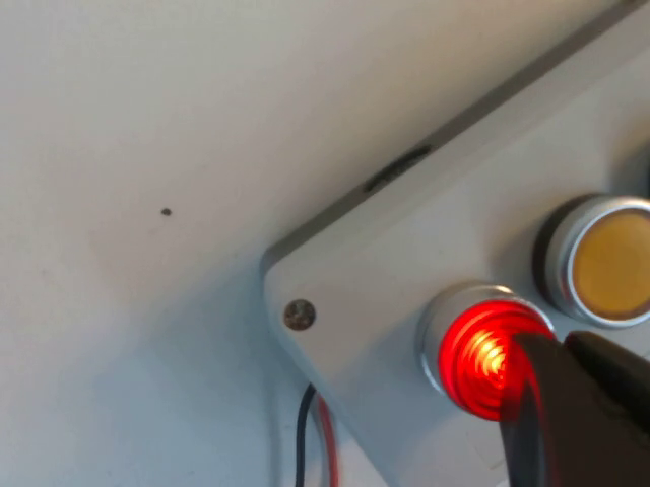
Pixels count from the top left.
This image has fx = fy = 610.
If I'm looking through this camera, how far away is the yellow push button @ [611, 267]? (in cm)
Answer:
Approximately 12.7 centimetres
